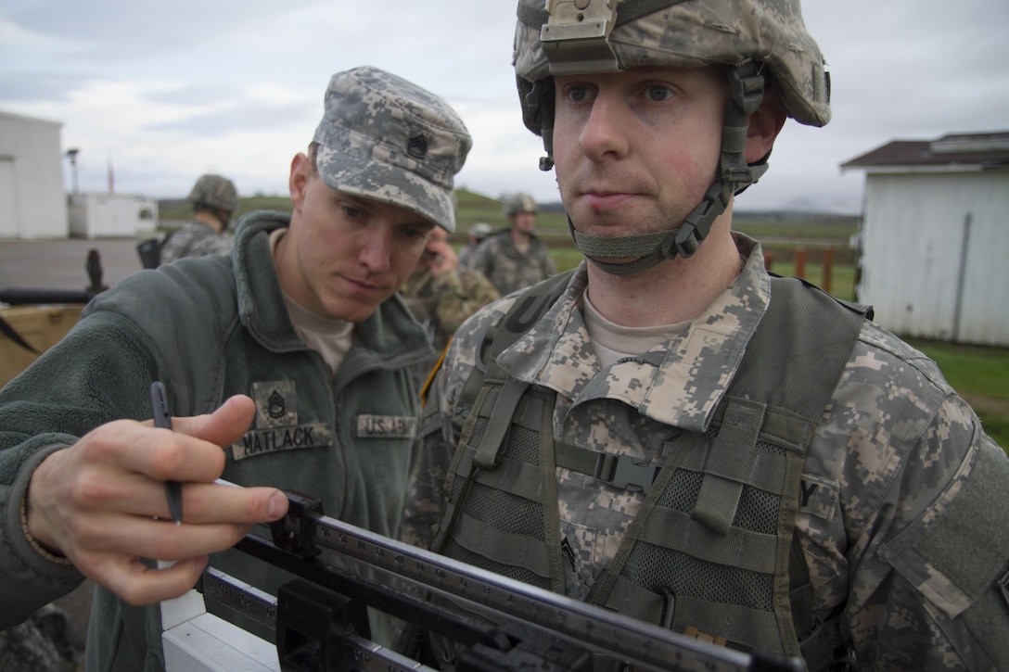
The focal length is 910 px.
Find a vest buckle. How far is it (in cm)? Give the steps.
Position in the image: (626, 471)
Opposite edges: (595, 465), (654, 477)
Span in pixels = √((654 − 595)² + (477 − 465)²) = 60 px
Physical span ≈ 5.3 cm
Depth = focal length × physical span ÷ span in pixels = 910 × 5.3 ÷ 60 = 80.4 cm
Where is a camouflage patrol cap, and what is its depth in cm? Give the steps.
Position in the image: (391, 143)
Opposite edges: (327, 90), (454, 196)
Span in pixels = √((454 − 327)² + (196 − 90)²) = 165 px
Physical span ≈ 19.3 cm
Depth = focal length × physical span ÷ span in pixels = 910 × 19.3 ÷ 165 = 106.4 cm
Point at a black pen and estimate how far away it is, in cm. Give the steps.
Position in the image: (167, 424)
Opposite edges: (156, 380), (178, 525)
Span in pixels = √((178 − 156)² + (525 − 380)²) = 147 px
Physical span ≈ 9.9 cm
Depth = focal length × physical span ÷ span in pixels = 910 × 9.9 ÷ 147 = 61.3 cm
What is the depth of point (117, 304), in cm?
92.5
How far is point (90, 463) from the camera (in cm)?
59.5
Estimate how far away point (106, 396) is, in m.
0.849
